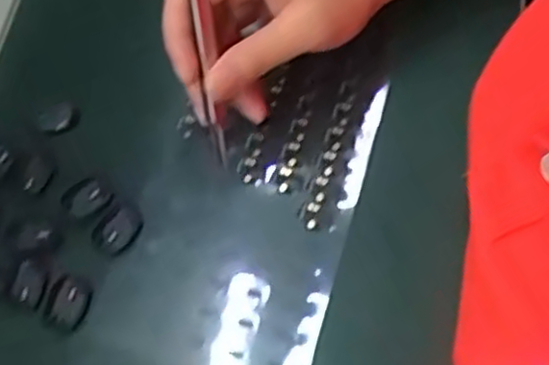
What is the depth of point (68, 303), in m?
0.35
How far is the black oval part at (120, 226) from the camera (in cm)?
36.9
